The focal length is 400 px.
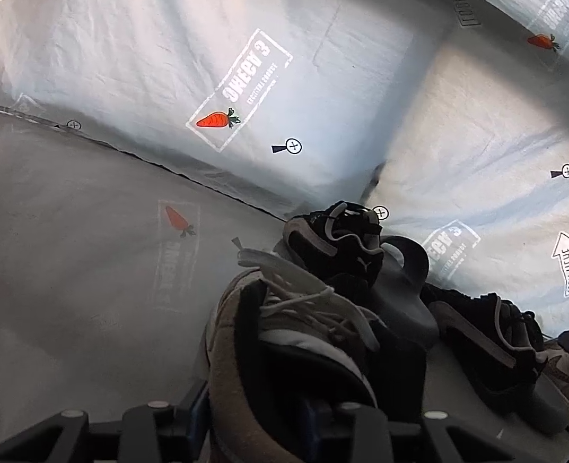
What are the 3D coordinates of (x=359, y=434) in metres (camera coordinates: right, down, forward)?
(0.018, 0.046, 0.082)

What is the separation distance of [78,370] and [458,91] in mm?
644

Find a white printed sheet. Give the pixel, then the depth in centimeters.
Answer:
(198, 56), 63.4 centimeters

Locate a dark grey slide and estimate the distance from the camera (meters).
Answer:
(402, 290), 0.466 meters

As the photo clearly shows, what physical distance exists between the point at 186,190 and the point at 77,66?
14.15 inches

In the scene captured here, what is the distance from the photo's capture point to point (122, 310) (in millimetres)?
253

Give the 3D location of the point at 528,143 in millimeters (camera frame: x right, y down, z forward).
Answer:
(425, -169, 587)

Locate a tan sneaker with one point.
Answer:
(277, 375)

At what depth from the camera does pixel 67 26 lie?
60.1 cm

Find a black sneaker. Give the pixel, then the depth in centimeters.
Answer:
(335, 242), 39.3 centimeters

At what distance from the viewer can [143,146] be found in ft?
2.18

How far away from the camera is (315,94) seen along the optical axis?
0.62 metres

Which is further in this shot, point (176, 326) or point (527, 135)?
point (527, 135)

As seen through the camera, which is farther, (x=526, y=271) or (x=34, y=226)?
(x=526, y=271)

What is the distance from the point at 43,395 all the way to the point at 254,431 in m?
0.13

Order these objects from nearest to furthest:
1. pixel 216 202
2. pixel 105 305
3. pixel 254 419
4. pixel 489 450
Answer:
1. pixel 489 450
2. pixel 254 419
3. pixel 105 305
4. pixel 216 202

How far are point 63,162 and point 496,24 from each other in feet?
2.36

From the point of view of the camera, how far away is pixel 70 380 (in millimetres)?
177

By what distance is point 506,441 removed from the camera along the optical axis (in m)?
0.31

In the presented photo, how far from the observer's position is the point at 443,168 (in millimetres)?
627

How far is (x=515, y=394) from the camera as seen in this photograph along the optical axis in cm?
33.8
